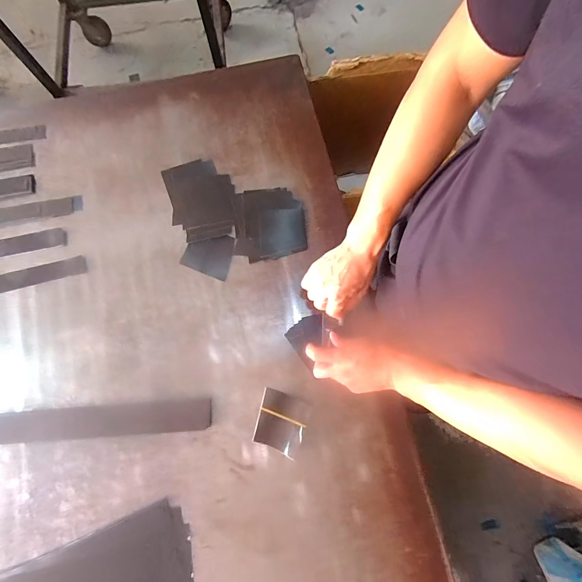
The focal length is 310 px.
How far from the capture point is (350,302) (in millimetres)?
480

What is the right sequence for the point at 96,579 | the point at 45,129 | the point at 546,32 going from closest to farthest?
the point at 546,32 → the point at 96,579 → the point at 45,129

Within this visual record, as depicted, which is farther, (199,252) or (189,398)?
(199,252)

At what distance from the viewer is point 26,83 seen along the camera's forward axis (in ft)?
5.68

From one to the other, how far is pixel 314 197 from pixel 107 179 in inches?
17.12

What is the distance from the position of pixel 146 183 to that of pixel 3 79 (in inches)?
75.42

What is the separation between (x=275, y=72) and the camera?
684 mm

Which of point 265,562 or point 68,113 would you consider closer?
point 265,562

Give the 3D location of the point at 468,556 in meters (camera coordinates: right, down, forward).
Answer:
(0.711, 1.065, 1.227)

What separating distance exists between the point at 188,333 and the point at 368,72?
2.999 ft

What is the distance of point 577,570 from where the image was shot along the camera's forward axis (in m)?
1.04

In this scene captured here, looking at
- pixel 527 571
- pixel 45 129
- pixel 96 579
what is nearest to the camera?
pixel 96 579

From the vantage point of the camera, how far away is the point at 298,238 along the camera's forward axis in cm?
60.8

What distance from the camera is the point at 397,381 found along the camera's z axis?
0.47 meters

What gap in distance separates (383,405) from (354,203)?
0.51 meters

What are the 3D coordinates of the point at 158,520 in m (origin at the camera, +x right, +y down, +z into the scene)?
(-0.217, 0.378, 0.502)

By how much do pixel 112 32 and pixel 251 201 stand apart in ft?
6.04

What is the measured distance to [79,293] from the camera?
59.3cm

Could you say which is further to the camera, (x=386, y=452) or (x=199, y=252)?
(x=199, y=252)

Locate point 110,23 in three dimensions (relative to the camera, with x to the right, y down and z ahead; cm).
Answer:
(-96.3, -142.7, 163.0)

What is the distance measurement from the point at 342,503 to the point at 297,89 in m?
0.83

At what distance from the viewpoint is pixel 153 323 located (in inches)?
22.20

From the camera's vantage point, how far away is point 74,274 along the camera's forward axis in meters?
0.60
